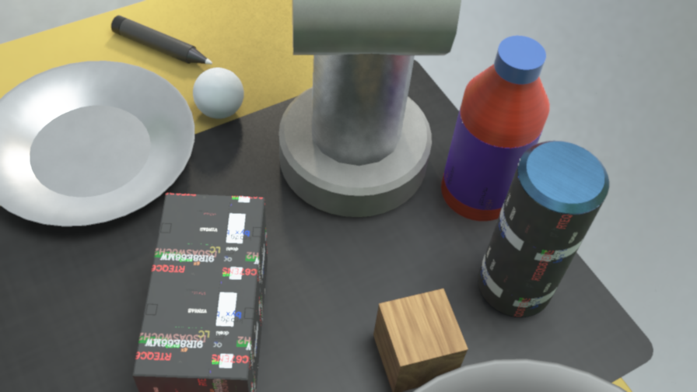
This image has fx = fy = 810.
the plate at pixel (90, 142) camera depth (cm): 62
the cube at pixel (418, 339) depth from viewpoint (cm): 50
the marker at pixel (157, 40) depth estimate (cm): 68
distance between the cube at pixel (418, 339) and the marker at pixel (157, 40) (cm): 35
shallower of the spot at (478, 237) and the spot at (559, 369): spot at (559, 369)
